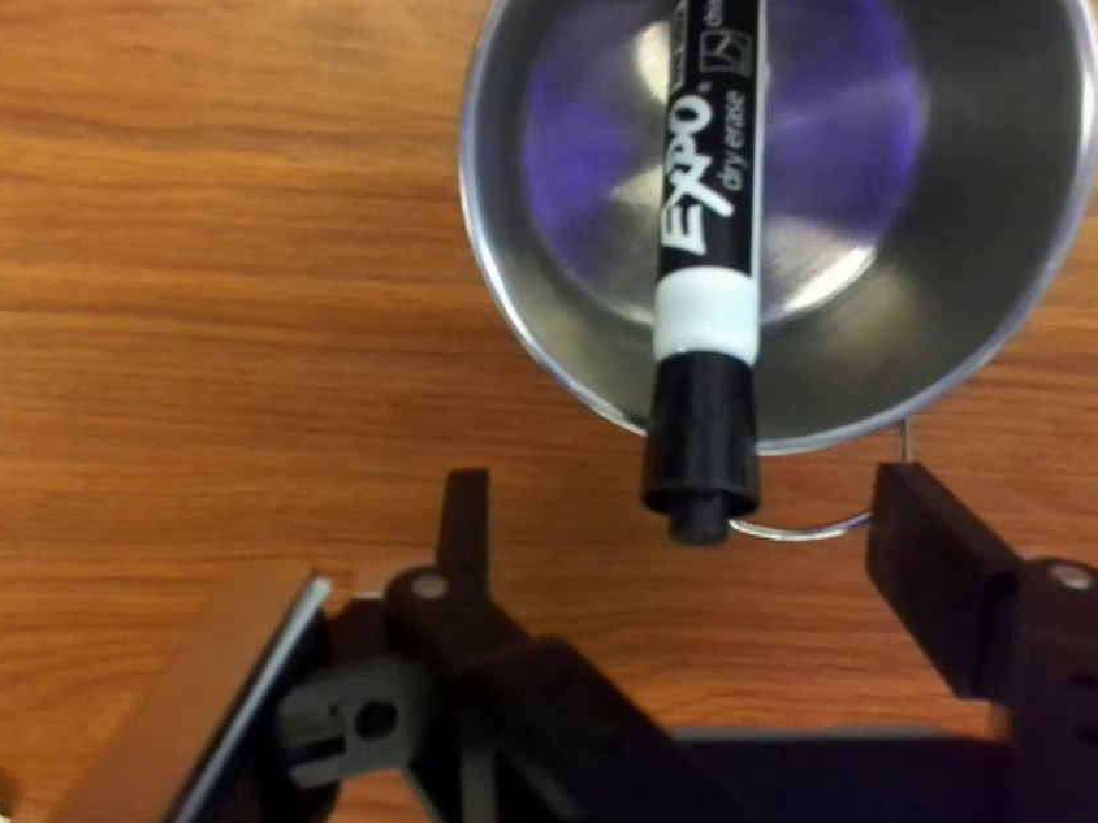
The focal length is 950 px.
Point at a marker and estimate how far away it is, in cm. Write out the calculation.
Location: (708, 308)
Edges: (660, 239), (759, 241)
Size in the image = sqrt((759 - 660)^2 + (241 - 239)^2) = 99 px
True size ≈ 1.5 cm
Distance = focal length * true size / size in the image = 950 * 1.5 / 99 = 14.4 cm
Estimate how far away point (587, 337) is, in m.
0.182
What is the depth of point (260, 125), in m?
0.216
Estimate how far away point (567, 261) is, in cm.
20.6
